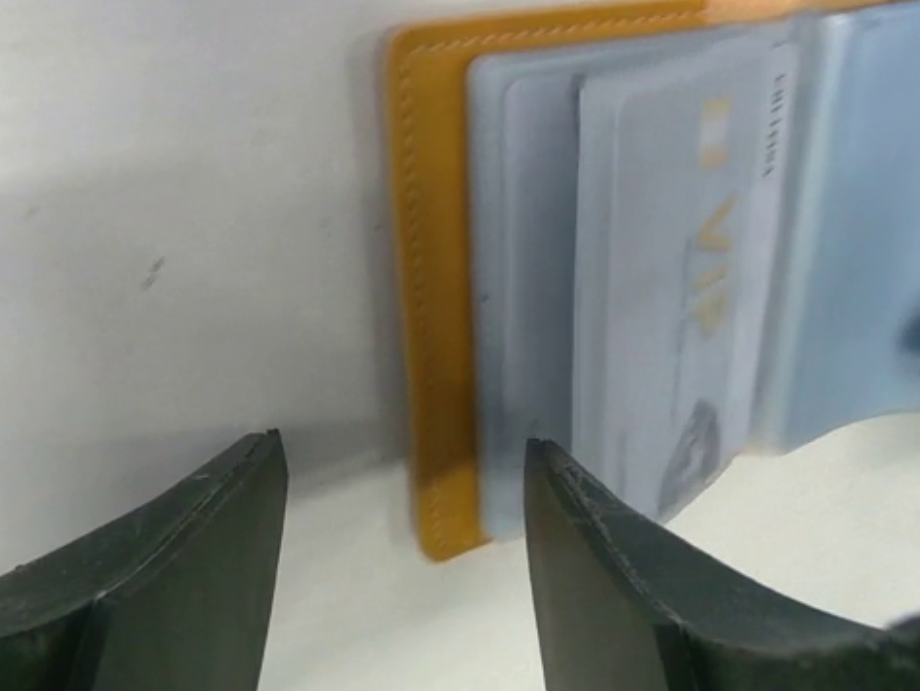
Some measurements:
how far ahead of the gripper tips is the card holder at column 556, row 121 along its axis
The card holder at column 556, row 121: 3.2 centimeters.

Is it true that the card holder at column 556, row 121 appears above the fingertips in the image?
Yes.

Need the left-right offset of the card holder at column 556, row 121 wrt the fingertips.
Approximately 2.4 centimeters right.

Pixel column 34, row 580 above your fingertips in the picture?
No.

